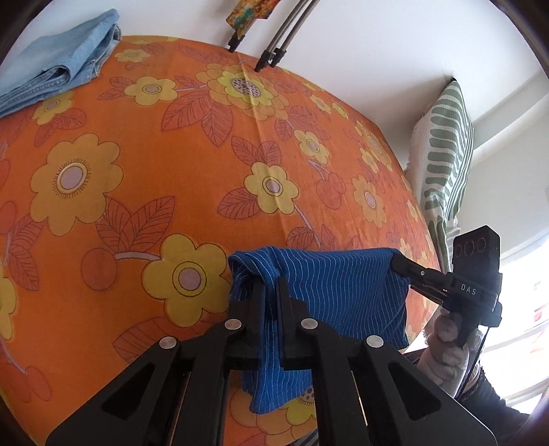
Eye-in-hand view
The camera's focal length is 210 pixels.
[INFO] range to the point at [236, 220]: 190 mm
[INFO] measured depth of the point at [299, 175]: 263 mm
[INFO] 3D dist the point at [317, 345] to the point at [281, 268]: 68 mm
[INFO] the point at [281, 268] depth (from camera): 132 mm
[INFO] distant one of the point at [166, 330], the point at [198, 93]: The point at [198, 93]
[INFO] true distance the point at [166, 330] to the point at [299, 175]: 226 mm
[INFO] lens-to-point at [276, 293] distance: 109 mm
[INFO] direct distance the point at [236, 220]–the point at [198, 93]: 194 mm
